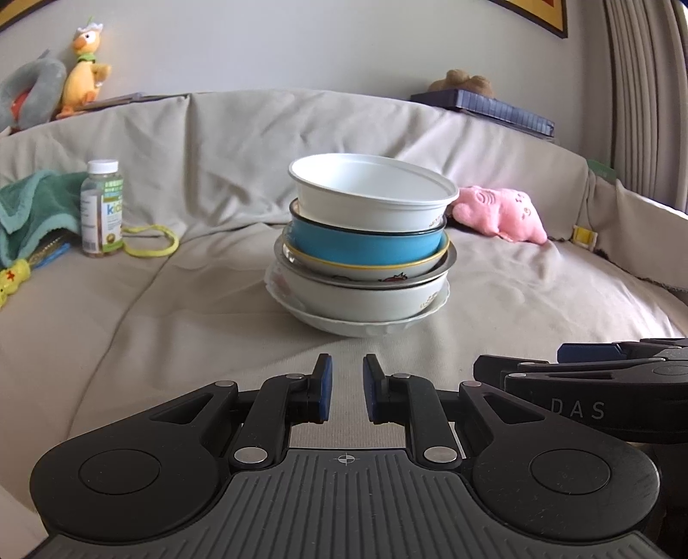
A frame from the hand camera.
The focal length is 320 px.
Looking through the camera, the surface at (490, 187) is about 71 cm away.
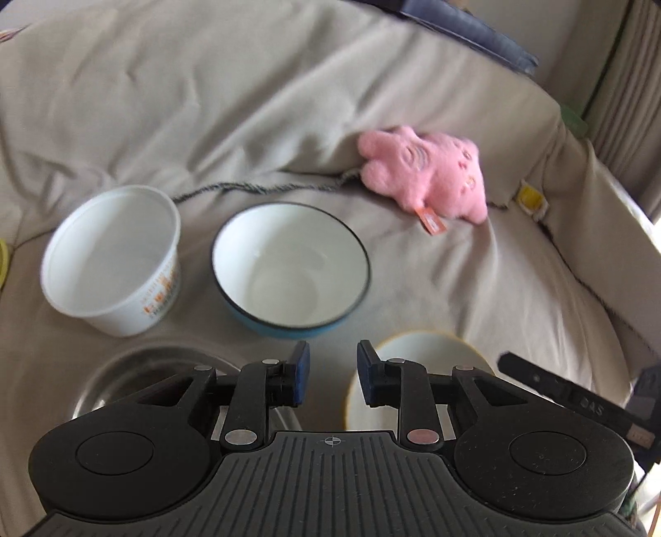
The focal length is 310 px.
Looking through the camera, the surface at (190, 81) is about 29 cm away.
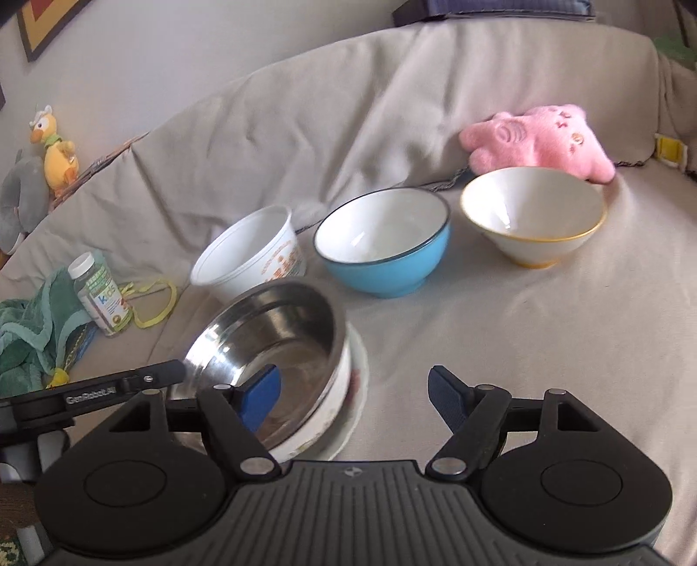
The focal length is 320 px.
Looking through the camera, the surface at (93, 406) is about 14 cm away.
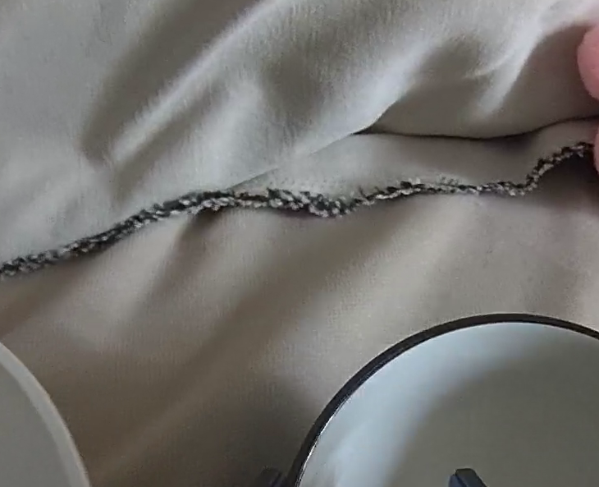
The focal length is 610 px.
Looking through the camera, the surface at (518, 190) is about 30 cm away.
